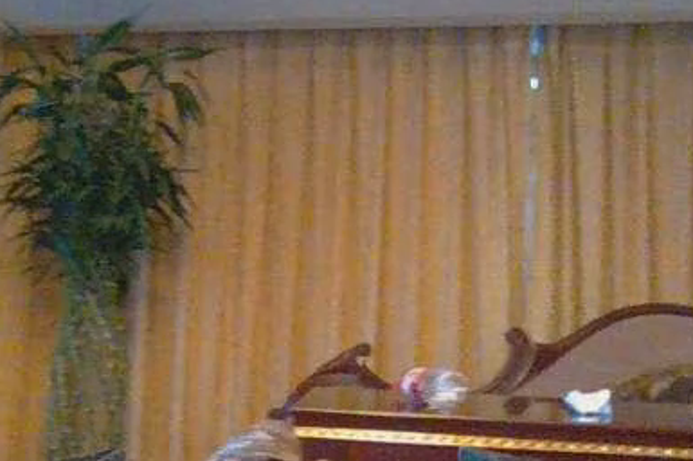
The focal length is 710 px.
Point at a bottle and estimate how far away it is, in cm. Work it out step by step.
Position in the image: (438, 388)
Opposite edges: (402, 388), (467, 388)
Size in pixels = 467 − 402 = 65 px
True size ≈ 11.3 cm
Distance = focal length × true size ÷ size in pixels = 710 × 11.3 ÷ 65 = 123.4 cm
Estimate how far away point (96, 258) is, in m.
2.618
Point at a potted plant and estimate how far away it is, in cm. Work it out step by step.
Position in the image: (108, 107)
Opposite edges: (95, 34), (122, 437)
Size in pixels = √((122 − 95)² + (437 − 34)²) = 404 px
True size ≈ 148.2 cm
Distance = focal length × true size ÷ size in pixels = 710 × 148.2 ÷ 404 = 260.5 cm
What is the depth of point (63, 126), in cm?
257.9
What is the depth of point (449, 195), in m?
3.129
